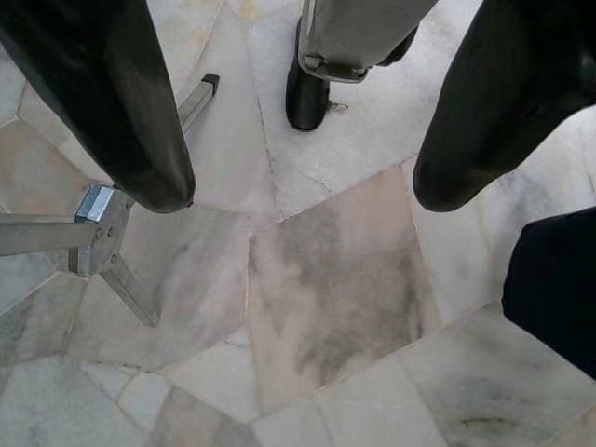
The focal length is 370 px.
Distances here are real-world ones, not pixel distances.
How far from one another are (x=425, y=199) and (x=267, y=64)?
1.914 feet

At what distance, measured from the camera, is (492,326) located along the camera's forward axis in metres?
0.681

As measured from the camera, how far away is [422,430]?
2.265ft

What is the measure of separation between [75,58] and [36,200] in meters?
0.675

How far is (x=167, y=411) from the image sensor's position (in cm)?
65.3

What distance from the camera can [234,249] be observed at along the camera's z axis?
0.640 meters

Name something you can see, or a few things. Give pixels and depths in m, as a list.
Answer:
- rack [102,232]: 0.322 m
- marble floor [326,306]: 0.660 m

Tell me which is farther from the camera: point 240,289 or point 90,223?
point 240,289

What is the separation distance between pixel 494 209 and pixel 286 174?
1.245ft

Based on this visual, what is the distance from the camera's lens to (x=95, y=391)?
2.105 ft

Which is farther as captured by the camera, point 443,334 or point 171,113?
point 443,334

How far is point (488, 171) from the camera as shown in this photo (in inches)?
3.10

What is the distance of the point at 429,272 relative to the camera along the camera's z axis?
665mm

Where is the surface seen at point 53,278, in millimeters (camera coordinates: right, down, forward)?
(-411, 81, 621)

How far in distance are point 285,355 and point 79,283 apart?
0.374 metres

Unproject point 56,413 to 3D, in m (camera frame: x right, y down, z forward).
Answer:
(-0.418, 0.316, 0.640)

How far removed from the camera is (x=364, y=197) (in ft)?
2.120
